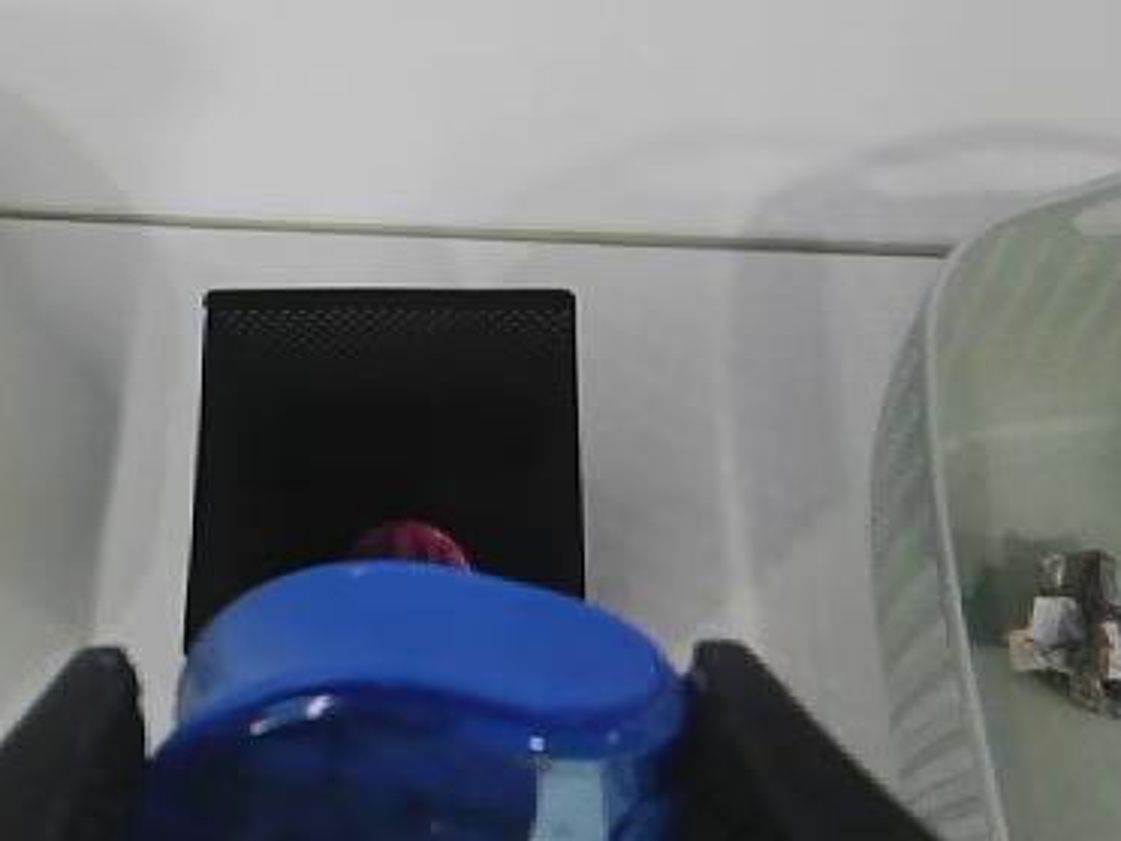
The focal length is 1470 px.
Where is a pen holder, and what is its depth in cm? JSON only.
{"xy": [381, 447], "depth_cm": 28.3}
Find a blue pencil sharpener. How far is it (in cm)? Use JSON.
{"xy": [414, 809], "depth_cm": 10.8}
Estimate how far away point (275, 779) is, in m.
0.107
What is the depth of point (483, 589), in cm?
12.0
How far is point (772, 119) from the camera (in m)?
0.418
